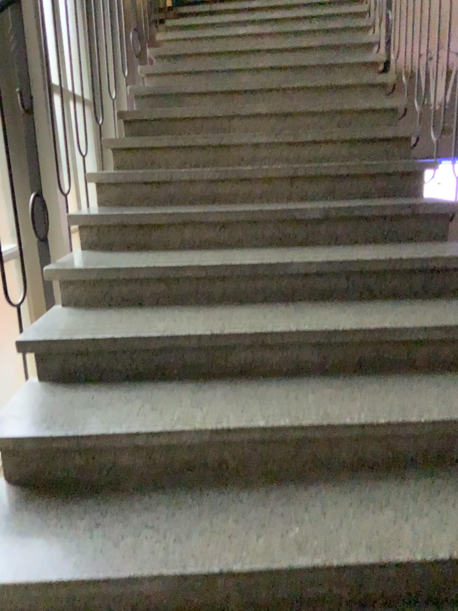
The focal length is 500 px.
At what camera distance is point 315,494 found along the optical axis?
1303 mm

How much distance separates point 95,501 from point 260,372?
62 cm

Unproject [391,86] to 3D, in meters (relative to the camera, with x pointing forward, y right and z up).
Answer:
(3.06, 0.99, 1.30)

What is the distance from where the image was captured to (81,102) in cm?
242

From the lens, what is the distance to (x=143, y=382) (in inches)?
64.4

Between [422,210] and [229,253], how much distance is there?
32.8 inches

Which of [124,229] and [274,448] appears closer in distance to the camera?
[274,448]

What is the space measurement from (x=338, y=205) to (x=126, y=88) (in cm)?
180

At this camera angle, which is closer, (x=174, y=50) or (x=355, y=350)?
(x=355, y=350)

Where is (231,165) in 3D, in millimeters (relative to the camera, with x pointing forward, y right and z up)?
(2475, 17, 661)

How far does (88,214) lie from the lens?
2180mm

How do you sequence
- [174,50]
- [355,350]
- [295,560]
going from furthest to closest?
[174,50]
[355,350]
[295,560]

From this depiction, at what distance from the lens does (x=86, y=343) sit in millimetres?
1563

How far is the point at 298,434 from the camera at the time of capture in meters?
1.33

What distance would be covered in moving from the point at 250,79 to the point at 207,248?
1.74m

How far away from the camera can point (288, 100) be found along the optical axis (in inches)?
119

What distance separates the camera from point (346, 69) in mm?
3273

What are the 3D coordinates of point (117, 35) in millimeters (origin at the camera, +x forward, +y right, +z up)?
(3033, -671, 1587)

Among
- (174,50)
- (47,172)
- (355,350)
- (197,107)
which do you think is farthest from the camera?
(174,50)

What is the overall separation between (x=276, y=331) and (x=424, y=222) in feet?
3.02

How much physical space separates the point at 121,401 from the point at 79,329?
0.31 metres

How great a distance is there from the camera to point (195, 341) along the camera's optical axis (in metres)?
1.58

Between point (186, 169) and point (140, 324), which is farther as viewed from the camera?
point (186, 169)
